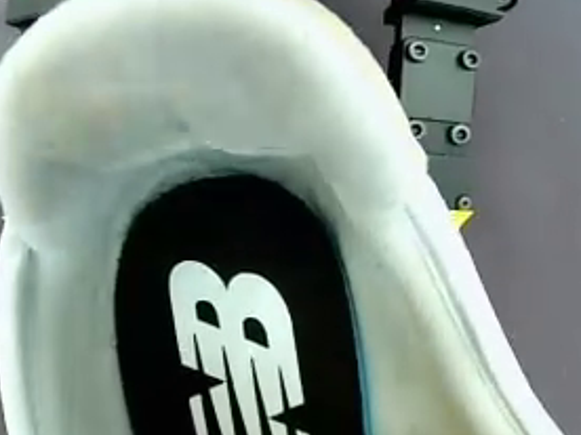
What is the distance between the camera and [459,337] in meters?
0.077

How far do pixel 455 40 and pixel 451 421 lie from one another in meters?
0.091

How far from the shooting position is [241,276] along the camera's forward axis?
10.8 cm

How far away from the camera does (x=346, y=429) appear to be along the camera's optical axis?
10.2cm

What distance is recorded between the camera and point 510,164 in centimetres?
16.6

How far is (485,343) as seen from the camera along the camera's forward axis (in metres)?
0.076

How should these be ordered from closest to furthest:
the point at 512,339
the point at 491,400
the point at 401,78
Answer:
the point at 491,400, the point at 401,78, the point at 512,339

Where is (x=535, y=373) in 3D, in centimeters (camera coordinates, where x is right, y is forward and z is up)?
(9.4, 14.5, -5.9)

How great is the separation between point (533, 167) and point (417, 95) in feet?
0.316

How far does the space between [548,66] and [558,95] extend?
0.017 meters

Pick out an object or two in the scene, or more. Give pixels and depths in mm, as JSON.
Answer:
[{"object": "black insole", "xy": [234, 347], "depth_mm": 107}]

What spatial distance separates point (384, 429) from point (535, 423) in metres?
0.037

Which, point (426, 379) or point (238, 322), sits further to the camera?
point (238, 322)

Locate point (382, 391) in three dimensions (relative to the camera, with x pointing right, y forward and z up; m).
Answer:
(0.020, 0.094, -0.040)

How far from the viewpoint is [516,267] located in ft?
0.510

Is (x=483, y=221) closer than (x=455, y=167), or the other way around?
(x=455, y=167)

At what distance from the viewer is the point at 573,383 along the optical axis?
14.5 centimetres

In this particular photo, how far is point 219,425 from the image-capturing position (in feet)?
0.351
